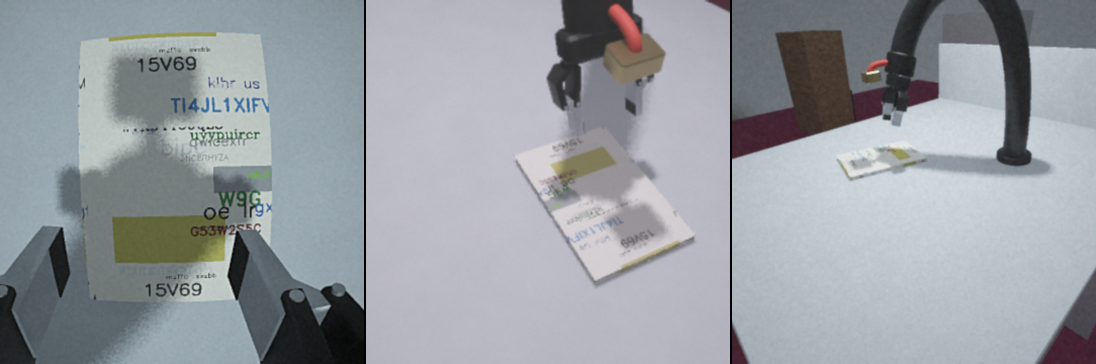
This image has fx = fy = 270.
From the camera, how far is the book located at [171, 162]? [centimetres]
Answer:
around 19cm
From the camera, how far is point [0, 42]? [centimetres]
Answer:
around 19cm
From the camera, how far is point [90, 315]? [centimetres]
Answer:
around 21cm
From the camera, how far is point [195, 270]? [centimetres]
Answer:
around 20cm
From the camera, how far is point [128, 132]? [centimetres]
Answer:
around 19cm
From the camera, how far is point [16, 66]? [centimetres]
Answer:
around 20cm
